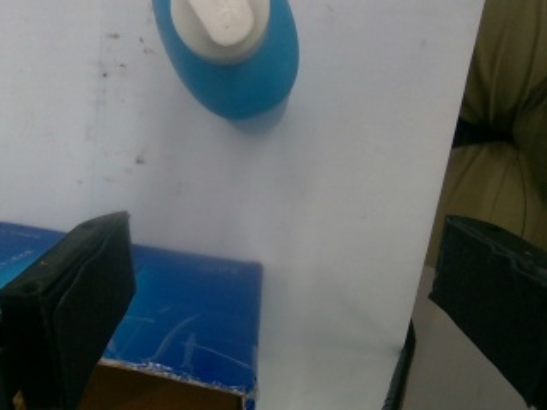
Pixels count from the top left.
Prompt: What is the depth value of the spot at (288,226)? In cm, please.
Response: 32.5 cm.

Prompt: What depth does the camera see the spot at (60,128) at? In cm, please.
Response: 30.5 cm.

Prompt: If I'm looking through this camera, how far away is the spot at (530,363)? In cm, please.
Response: 7.2 cm.

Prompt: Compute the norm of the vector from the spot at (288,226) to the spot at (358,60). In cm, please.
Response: 14.7 cm.

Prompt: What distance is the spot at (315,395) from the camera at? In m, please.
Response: 0.352 m.

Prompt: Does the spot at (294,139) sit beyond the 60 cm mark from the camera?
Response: No.

